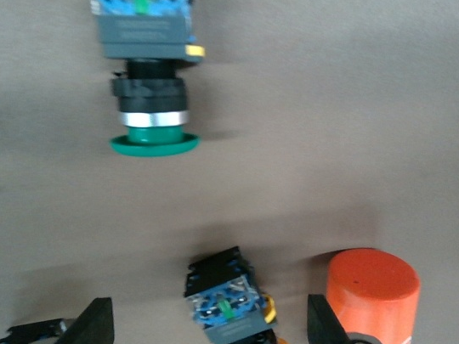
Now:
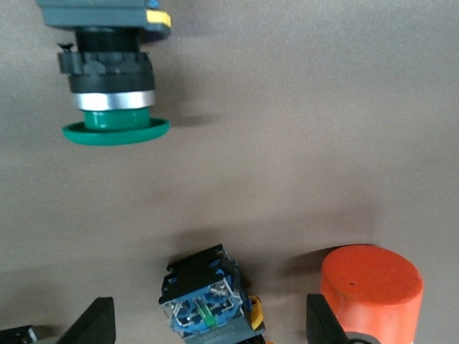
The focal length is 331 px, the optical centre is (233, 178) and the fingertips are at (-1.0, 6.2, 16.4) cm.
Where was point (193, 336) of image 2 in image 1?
[212, 328]
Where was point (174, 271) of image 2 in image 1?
[196, 270]
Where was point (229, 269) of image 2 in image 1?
[245, 268]
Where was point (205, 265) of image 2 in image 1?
[224, 264]
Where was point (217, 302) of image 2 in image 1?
[235, 297]
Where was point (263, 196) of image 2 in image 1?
[277, 203]
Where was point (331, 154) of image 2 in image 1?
[338, 166]
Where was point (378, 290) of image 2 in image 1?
[379, 287]
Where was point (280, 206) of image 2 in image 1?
[291, 212]
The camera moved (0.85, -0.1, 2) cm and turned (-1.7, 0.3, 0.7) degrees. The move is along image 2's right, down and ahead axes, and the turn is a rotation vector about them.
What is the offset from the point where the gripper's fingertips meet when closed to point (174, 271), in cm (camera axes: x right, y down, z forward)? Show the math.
Same point in image 1: (196, 270)
Lens distortion: small
Without the rotation = (196, 270) rotated by (1.7, -0.3, -0.7) degrees = (196, 260)
Disparity in x = 196 - 174 = 22 px
Pixels from centre = 196 - 233 = -37 px
Depth = (focal length · move right - pixels from centre · move ahead) / disparity = (331 · 0.85 - (-37) · 2) / 22 = (281.35 - (-74)) / 22 = 355.35 / 22 = 16.2 cm
Right of the camera = (x - centre x) · depth / focal length = (174 - 233) · 16.2 / 331 = -2.9 cm
Down from the camera = (y - centre y) · depth / focal length = (271 - 178) · 16.2 / 331 = 4.6 cm
From the fingertips = (right, down, depth) - fingertips = (-2.9, 4.6, 16.2) - (-1.0, 6.2, 16.4) = (-1.9, -1.6, -0.2) cm
Between the fingers? maybe
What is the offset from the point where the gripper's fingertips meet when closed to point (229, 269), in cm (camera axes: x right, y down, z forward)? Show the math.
Same point in image 1: (245, 268)
Lens distortion: small, but there's too little parallax to triangulate reliably
Estimated depth ≈ 15.9 cm
Right of the camera = (x - centre x) · depth / focal length = (229 - 233) · 15.9 / 331 = -0.2 cm
Down from the camera = (y - centre y) · depth / focal length = (269 - 178) · 15.9 / 331 = 4.4 cm
From the fingertips = (right, down, depth) - fingertips = (-0.2, 4.4, 15.9) - (-1.0, 6.2, 16.4) = (0.8, -1.8, -0.5) cm
Between the fingers? no
